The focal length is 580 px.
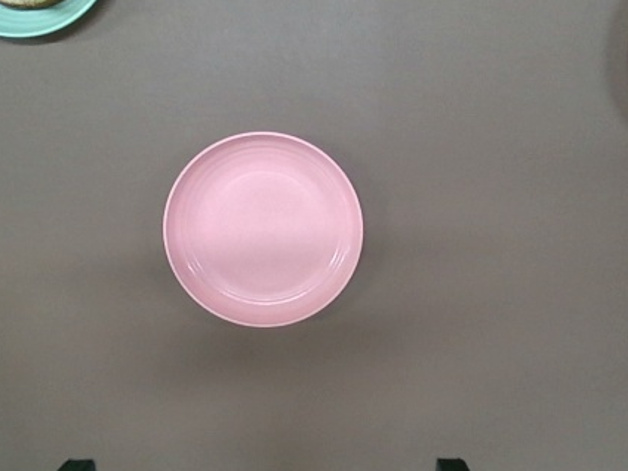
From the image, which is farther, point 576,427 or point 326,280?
point 576,427

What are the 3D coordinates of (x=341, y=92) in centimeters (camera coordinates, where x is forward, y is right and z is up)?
(56.7, 2.7, 14.0)

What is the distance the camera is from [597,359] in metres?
0.64

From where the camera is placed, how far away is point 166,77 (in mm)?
556

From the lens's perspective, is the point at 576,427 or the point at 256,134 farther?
the point at 576,427

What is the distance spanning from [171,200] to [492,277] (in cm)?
34.4

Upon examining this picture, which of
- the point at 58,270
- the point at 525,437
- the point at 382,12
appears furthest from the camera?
the point at 525,437

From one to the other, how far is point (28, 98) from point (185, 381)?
13.00 inches

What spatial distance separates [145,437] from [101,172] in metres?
0.30

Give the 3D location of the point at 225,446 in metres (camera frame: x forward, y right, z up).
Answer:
(0.641, -0.100, -0.240)

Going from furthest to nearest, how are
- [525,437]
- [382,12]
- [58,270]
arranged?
[525,437] → [58,270] → [382,12]

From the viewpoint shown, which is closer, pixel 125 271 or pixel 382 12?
pixel 382 12

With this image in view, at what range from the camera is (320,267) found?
0.60 meters

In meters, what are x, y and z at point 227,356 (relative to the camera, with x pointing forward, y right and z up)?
(0.619, -0.094, -0.131)

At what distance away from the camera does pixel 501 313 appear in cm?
62.3

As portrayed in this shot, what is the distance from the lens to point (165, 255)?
0.59 metres

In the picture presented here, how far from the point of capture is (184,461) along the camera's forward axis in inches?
25.31

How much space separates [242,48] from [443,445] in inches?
19.07

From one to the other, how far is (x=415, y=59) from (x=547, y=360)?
1.173 ft

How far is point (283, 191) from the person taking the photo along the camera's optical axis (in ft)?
1.91

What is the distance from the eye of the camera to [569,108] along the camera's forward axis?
0.58m

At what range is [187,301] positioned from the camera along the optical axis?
60.4cm
